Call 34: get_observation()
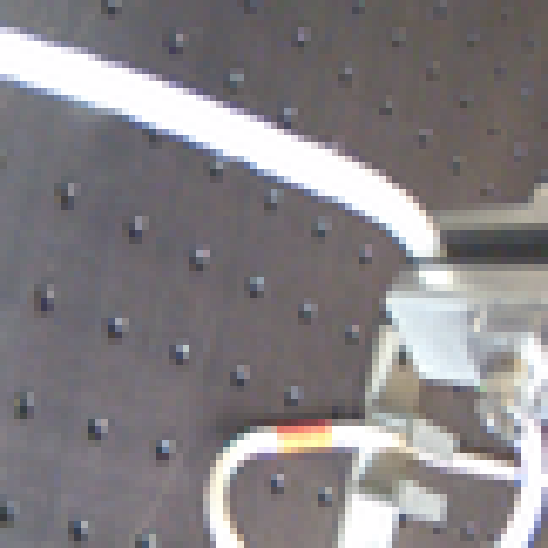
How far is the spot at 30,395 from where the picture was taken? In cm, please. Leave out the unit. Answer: 20.3
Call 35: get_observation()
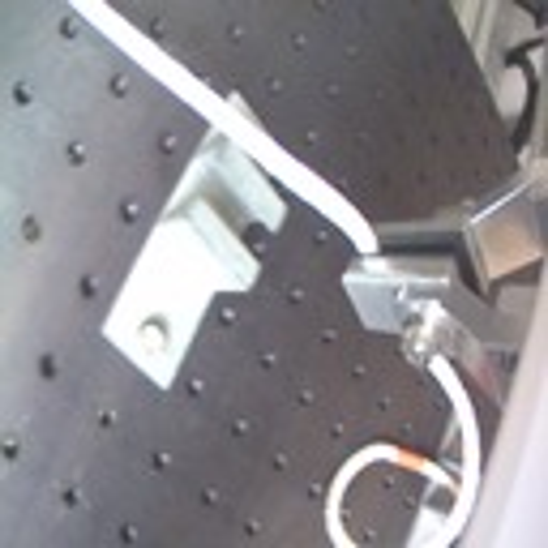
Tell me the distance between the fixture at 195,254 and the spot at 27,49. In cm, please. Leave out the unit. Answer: 8.0
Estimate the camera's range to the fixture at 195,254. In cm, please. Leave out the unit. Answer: 15.3
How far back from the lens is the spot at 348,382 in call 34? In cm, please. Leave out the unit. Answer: 28.1
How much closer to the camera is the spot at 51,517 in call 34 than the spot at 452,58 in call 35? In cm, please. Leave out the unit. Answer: 7.6
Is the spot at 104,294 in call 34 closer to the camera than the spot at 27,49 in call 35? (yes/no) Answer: No.
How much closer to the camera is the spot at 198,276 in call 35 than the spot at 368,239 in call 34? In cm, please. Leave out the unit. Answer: 12.2
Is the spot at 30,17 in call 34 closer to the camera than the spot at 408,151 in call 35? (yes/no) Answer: Yes.
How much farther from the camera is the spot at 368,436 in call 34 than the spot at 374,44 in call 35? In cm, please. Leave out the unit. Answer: 4.9
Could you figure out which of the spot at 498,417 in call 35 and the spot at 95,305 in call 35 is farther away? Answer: spot at 498,417 in call 35
